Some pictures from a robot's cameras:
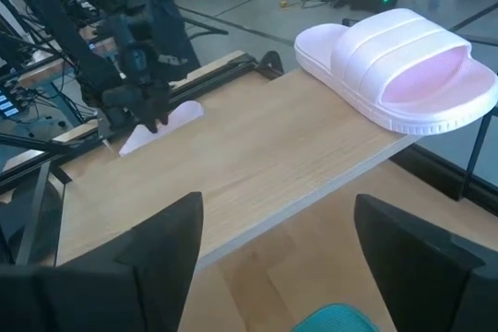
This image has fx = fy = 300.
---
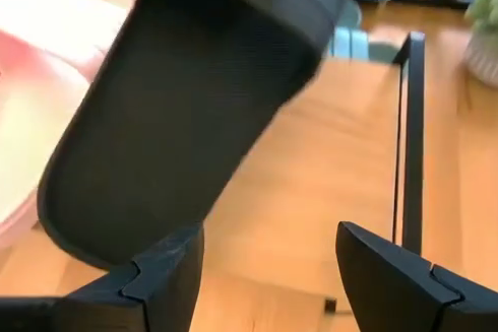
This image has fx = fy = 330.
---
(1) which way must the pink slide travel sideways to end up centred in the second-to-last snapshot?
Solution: Left.
